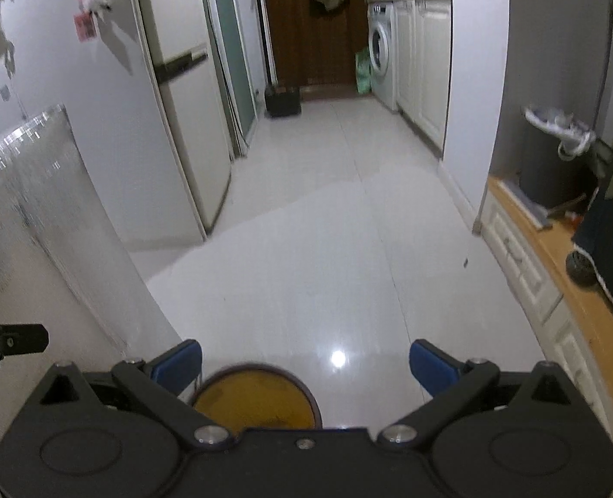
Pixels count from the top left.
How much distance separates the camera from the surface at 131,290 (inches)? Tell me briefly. The distance between the lens and the surface at 131,290 is 21.3 inches.
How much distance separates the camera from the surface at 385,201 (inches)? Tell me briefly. The distance between the lens and the surface at 385,201 is 52.3 inches.
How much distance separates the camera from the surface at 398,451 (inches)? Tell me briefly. The distance between the lens and the surface at 398,451 is 1.9 inches.
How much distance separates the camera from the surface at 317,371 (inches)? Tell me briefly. The distance between the lens and the surface at 317,371 is 31.6 inches.
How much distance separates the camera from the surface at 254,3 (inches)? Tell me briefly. The distance between the lens and the surface at 254,3 is 80.2 inches.
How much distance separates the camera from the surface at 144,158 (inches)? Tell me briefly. The distance between the lens and the surface at 144,158 is 38.9 inches.
